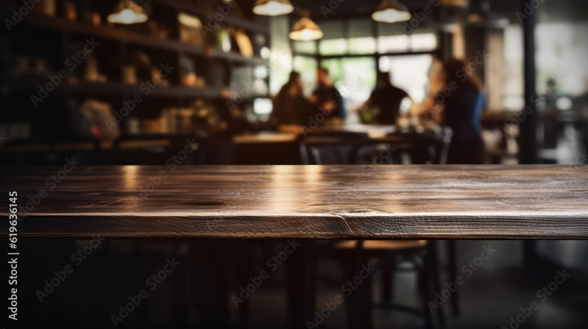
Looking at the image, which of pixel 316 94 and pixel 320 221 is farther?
pixel 316 94

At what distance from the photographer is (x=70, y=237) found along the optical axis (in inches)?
26.8

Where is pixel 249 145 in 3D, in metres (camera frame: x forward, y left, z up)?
(4.38, 0.38, 0.16)

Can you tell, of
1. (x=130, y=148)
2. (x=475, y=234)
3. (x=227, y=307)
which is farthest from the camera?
(x=130, y=148)

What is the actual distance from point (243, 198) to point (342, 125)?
3730 millimetres

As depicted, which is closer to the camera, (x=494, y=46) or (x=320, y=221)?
(x=320, y=221)

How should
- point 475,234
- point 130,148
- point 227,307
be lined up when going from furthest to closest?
point 130,148 > point 227,307 > point 475,234

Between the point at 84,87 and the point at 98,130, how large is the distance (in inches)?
14.3

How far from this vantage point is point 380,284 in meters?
2.07

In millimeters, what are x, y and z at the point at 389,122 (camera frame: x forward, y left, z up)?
(4352, -811, 357)

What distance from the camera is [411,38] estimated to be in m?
4.60

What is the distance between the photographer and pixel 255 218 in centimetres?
65

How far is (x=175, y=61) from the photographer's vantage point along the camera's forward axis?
426 centimetres

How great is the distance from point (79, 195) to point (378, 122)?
3.74 meters

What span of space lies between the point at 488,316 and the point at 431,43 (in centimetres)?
312

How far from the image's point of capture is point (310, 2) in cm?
467

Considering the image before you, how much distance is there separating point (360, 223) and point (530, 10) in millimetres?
3613

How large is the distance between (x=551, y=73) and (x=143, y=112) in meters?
3.52

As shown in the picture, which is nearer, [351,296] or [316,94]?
[351,296]

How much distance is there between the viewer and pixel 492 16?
441cm

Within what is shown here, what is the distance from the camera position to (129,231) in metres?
0.67

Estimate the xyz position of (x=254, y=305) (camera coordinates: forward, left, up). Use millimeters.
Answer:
(1800, 139, -496)

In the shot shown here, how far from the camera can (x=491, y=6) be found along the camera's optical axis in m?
4.48
